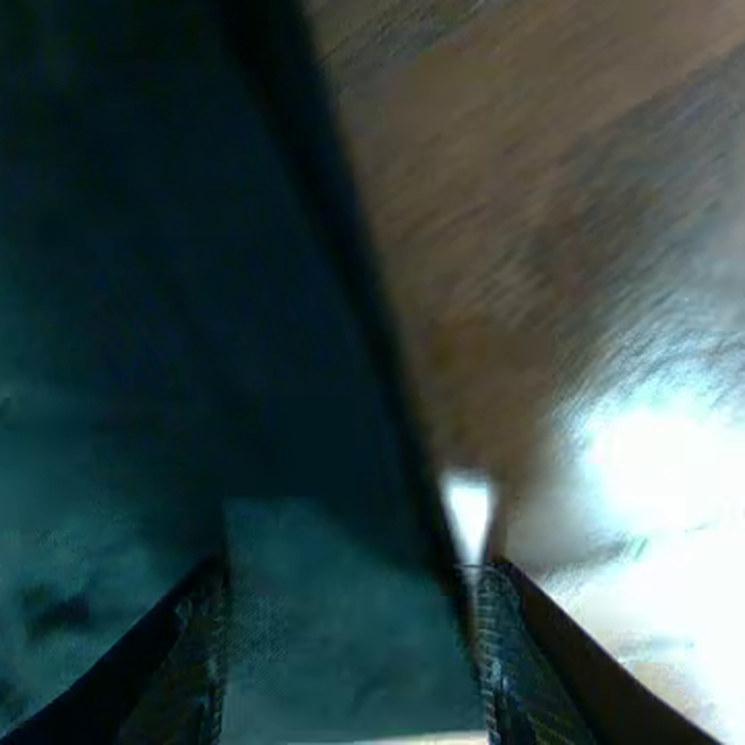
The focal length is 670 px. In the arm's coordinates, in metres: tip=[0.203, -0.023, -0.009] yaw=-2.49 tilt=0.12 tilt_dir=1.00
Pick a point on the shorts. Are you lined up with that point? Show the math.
Shorts: at (3, 311)
Going straight down, the gripper lands at: (351, 583)
Gap right in the image: about -0.045 m
Gap up in the image: about 0.042 m
Image right, in the arm's axes = (cos(yaw), sin(yaw)) = (cos(-2.49), sin(-2.49)) = (-0.795, -0.606)
Image up, in the arm's axes = (-sin(yaw), cos(yaw)) = (0.606, -0.795)
Move = gap right * image right + gap up * image up = -0.045 * (-0.795, -0.606) + 0.042 * (0.606, -0.795) = (0.061, -0.006) m
Target = tip + move = (0.203, -0.023) + (0.061, -0.006) = (0.264, -0.029) m
Distance to move = sqrt(0.061^2 + (-0.006)^2) = 0.061 m
Lined up (within 0.02 m)? 0.061 >= 0.02, so no
